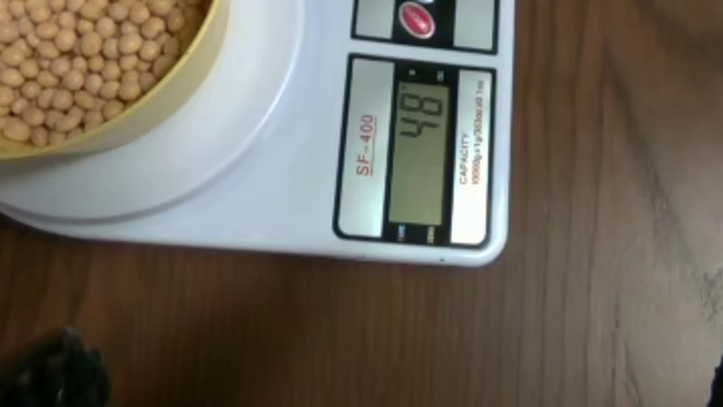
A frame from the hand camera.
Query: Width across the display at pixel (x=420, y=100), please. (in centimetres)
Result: 1.9 cm
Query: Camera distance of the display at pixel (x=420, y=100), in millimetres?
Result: 244 mm
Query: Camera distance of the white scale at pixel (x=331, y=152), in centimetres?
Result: 23.5 cm
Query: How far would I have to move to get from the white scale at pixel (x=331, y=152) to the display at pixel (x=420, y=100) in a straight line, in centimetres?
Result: 3.8 cm
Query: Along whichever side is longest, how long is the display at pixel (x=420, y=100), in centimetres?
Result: 5.2 cm
